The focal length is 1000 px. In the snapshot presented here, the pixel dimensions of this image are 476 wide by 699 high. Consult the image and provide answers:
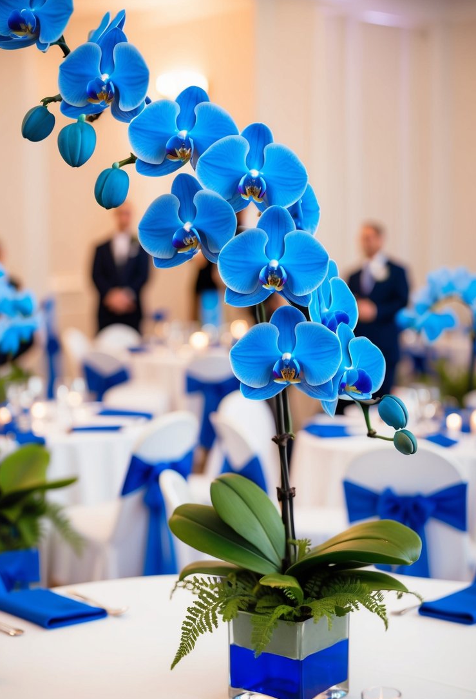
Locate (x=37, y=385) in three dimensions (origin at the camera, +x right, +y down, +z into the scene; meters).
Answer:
(-1.02, 0.18, 5.08)

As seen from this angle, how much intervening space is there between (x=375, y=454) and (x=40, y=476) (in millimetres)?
1117

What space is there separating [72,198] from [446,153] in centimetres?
414

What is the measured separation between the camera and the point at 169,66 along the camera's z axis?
1122 cm

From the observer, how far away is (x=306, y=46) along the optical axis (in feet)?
31.7

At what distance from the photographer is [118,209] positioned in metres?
9.24

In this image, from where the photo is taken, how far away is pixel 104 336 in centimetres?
855

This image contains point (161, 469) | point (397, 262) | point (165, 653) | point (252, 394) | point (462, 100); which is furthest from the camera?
point (462, 100)

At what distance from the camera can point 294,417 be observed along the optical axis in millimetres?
9187

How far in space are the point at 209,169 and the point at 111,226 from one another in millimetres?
10256

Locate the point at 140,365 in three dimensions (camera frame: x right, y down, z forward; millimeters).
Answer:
(-743, 120, 7661)

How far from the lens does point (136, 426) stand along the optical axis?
16.0 ft

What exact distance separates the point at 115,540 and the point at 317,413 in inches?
199

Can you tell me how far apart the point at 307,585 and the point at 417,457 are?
1.79 metres

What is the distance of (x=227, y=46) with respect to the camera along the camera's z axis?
10618mm

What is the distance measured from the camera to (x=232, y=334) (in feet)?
26.2

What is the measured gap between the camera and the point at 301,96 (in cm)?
974

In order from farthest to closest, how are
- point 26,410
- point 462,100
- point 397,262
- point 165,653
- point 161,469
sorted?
point 462,100 → point 397,262 → point 26,410 → point 161,469 → point 165,653

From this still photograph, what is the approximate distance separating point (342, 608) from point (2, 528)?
195 centimetres

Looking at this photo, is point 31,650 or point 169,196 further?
point 31,650

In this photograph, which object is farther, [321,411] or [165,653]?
[321,411]

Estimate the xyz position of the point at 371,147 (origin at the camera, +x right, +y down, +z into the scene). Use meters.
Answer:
(1.37, -2.07, 10.32)

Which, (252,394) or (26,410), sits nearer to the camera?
(252,394)
